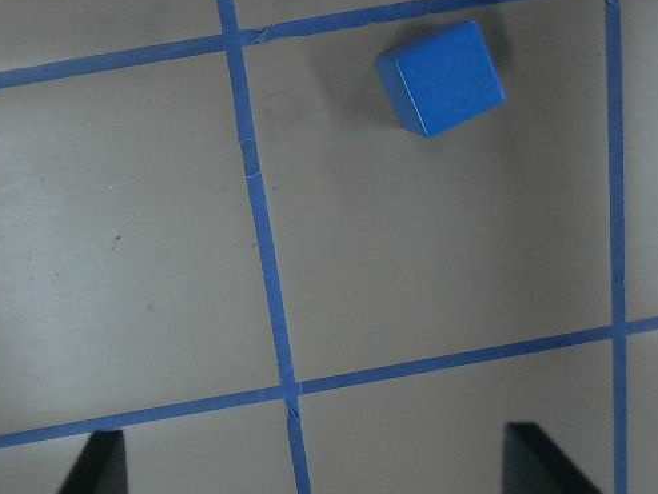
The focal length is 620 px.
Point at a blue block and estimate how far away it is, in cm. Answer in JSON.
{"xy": [441, 82], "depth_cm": 33.9}
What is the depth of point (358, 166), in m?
0.400
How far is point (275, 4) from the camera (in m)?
0.373
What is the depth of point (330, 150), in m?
0.396
